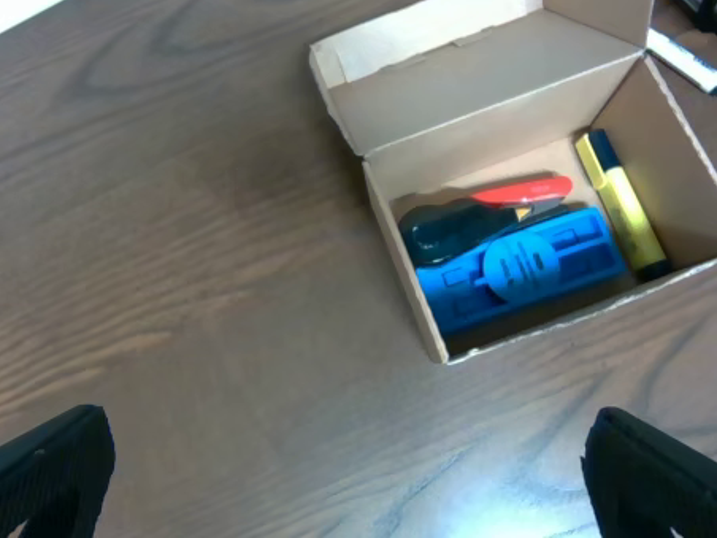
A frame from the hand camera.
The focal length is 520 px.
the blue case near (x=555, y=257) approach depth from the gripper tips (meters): 0.26
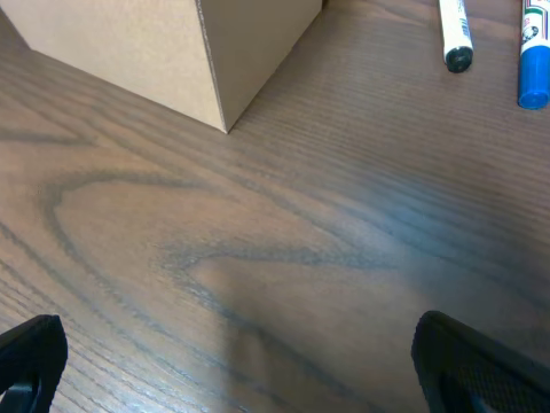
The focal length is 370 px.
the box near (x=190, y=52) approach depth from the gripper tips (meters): 0.13
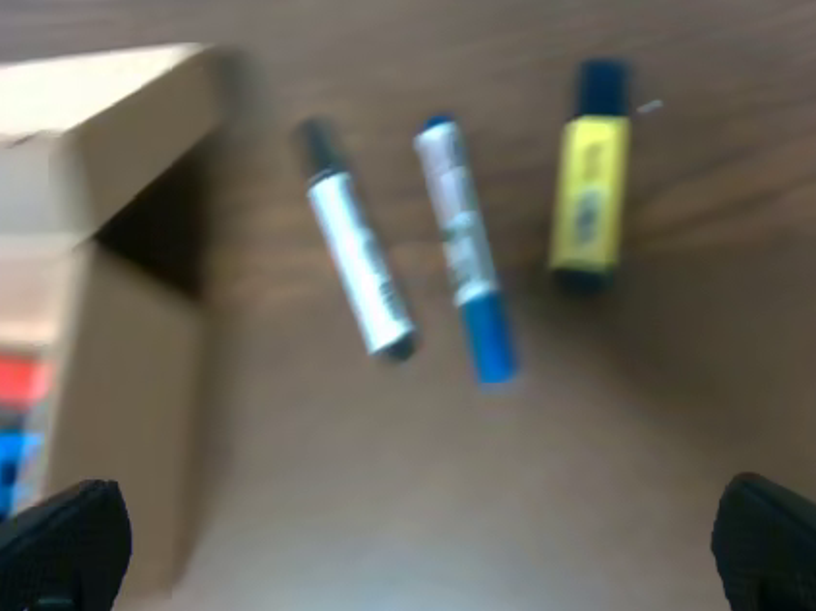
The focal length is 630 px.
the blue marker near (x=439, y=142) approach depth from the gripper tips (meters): 0.25
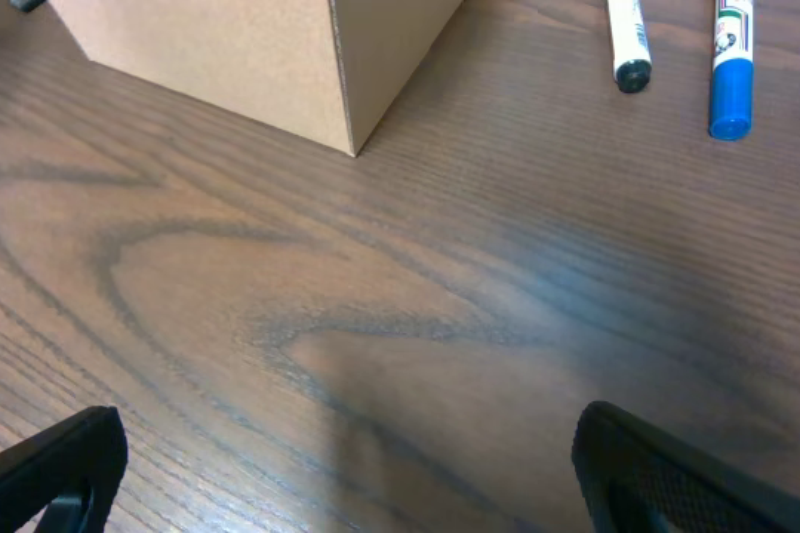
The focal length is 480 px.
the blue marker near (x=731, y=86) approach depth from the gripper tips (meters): 0.16
